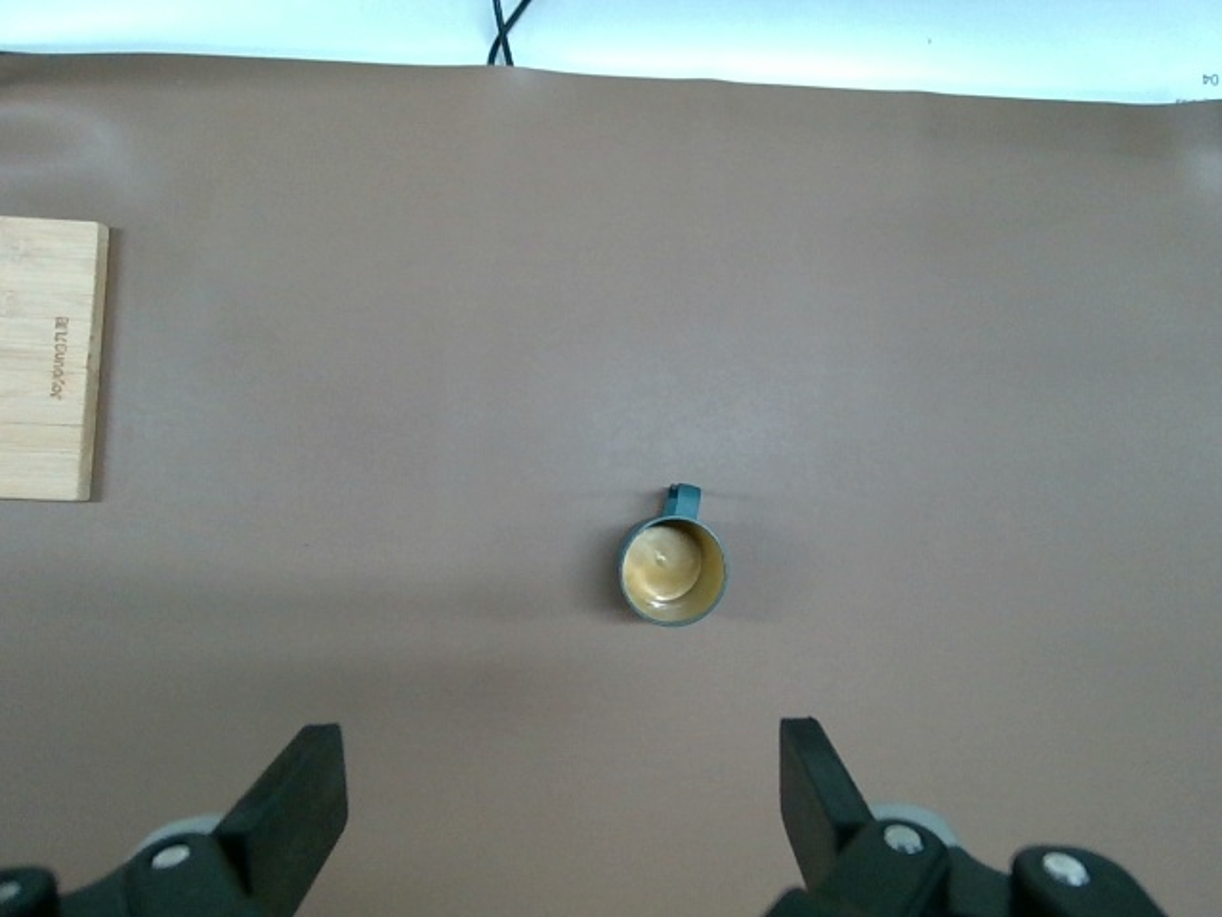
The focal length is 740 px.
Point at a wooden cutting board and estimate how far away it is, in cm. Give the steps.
Position in the image: (52, 258)
Edges: (54, 220), (54, 499)
Apparent span = 499 - 220 = 279 px
Actual span ~ 23.6 cm
Distance = focal length * actual span / apparent span = 740 * 23.6 / 279 = 62.6 cm
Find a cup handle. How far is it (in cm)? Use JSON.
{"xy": [684, 495], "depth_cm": 62.2}
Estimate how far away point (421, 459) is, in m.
0.639
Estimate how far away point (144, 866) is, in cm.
10.1
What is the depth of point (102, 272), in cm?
62.9
